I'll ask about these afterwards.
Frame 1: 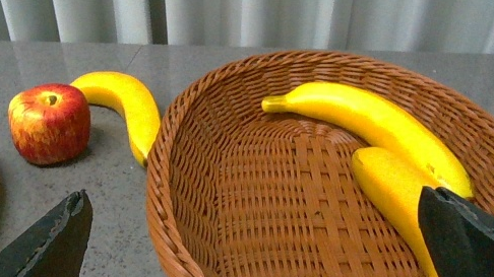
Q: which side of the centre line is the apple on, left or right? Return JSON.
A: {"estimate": "left"}
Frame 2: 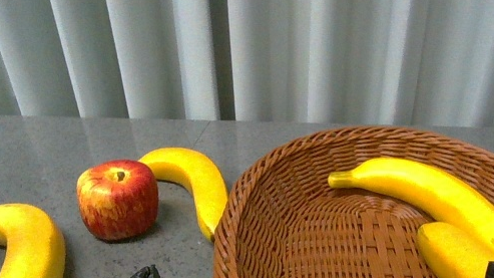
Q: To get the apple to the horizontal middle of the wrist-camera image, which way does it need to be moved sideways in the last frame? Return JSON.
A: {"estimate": "right"}
